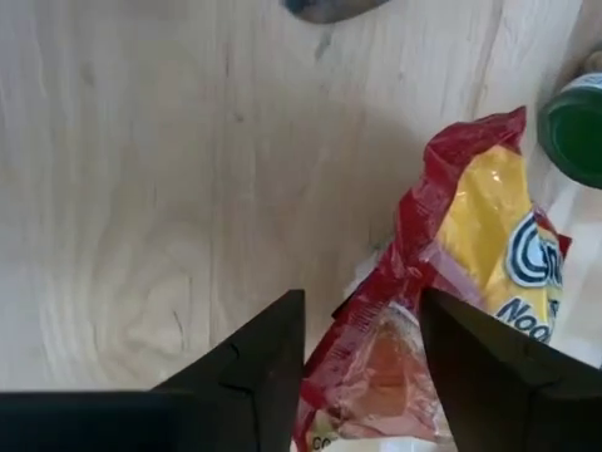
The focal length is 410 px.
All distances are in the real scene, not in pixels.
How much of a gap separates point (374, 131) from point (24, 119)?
0.10 meters

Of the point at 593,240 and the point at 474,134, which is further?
the point at 593,240

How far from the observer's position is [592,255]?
251mm

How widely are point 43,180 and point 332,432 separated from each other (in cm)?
9.6

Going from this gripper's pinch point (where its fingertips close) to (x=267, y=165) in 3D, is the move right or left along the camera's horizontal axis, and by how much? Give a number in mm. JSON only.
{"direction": "left", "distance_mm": 26}

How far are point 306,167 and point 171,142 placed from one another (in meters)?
0.04

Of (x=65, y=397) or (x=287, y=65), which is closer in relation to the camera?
(x=65, y=397)

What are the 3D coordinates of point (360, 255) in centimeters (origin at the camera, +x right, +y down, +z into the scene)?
(2.4, 1.2, 16.4)

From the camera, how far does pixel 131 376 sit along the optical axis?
140 mm

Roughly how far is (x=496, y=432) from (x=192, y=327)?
10.4 centimetres

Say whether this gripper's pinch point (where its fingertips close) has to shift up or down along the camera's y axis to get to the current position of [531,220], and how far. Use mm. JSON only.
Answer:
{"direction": "up", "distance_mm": 22}

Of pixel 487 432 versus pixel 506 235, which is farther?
pixel 506 235

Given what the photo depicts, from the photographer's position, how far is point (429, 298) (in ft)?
0.32

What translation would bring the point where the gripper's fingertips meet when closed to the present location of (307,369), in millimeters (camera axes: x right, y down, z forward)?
(-14, 15, -9)

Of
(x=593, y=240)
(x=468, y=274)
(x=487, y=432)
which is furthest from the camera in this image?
(x=593, y=240)

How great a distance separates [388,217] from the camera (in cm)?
16.2

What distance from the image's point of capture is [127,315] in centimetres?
13.0

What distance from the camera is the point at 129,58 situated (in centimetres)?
10.0

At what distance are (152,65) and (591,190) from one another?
0.24 metres

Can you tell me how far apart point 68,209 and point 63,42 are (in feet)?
0.13

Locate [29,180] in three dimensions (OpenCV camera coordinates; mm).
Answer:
(-66, -11, 102)

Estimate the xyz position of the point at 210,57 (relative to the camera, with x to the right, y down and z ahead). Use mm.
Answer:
(-23, -44, 107)

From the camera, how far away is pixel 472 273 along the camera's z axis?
10.1cm

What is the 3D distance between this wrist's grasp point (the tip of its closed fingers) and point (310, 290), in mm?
53

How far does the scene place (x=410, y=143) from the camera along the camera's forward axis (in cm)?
15.0

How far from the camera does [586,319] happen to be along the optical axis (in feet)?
0.92

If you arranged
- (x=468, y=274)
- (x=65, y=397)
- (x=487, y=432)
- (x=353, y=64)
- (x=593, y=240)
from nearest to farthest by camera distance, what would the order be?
(x=65, y=397) → (x=487, y=432) → (x=468, y=274) → (x=353, y=64) → (x=593, y=240)
